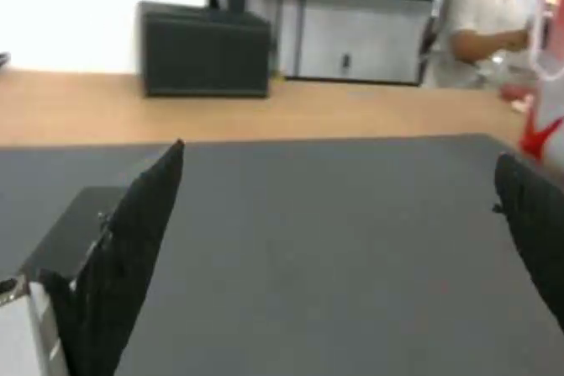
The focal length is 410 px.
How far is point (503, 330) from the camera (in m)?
0.315
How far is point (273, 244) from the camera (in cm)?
35.9
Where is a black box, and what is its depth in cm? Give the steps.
Position in the image: (196, 50)
Endpoints: (138, 48), (269, 50)
Apparent size = sqrt((269 - 138)^2 + (50 - 48)^2) = 131 px
Actual size ≈ 19.7 cm
Distance from the camera = focal length * actual size / apparent size = 410 * 19.7 / 131 = 61.7 cm
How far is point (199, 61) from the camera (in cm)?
63.0
